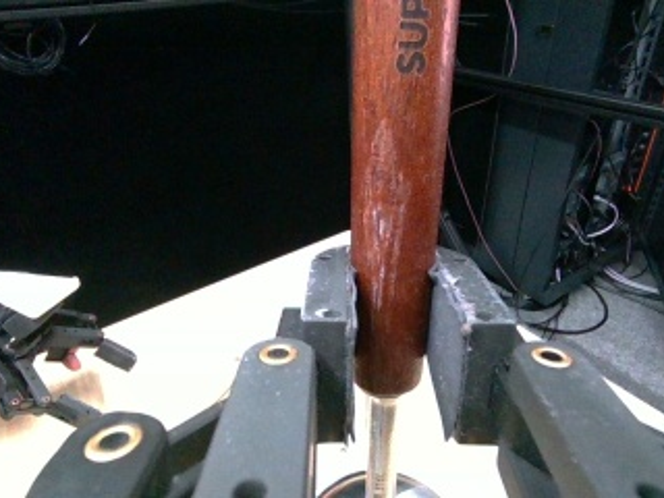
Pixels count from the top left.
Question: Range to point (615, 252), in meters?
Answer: 1.632 meters.

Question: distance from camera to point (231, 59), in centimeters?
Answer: 116.2 centimeters.

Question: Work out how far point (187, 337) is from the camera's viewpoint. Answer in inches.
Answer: 21.8 inches.

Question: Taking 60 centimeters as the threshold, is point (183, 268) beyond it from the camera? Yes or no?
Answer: Yes.

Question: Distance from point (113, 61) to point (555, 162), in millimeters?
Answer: 1168 millimeters.

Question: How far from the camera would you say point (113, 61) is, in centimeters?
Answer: 101.7 centimeters.

